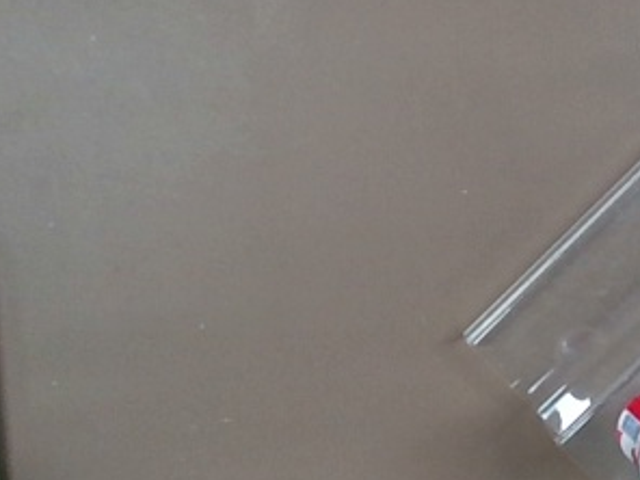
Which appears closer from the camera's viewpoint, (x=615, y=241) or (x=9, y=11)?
(x=615, y=241)

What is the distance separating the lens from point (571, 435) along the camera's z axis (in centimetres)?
59.4

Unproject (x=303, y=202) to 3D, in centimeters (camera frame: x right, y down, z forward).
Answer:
(-1.1, -2.6, 62.1)

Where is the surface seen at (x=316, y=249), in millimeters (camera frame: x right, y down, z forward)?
(-2, 7, 622)

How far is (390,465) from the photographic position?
2.048 feet

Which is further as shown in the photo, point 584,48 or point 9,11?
point 9,11

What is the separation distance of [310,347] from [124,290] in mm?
138

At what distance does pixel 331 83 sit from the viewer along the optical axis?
61.2 cm

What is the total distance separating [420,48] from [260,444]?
1.007ft

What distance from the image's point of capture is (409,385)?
0.619 metres

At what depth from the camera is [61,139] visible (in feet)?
2.106

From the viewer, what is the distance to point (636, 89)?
1.919ft

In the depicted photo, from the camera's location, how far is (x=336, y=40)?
0.609m

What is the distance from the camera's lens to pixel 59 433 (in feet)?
2.162

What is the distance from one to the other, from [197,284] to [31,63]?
0.604ft

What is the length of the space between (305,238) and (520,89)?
0.603 feet

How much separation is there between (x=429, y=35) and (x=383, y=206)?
122 mm

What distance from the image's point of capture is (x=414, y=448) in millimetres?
621

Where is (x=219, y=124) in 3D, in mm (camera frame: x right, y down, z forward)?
(-68, -79, 624)

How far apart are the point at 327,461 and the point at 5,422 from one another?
0.767 ft
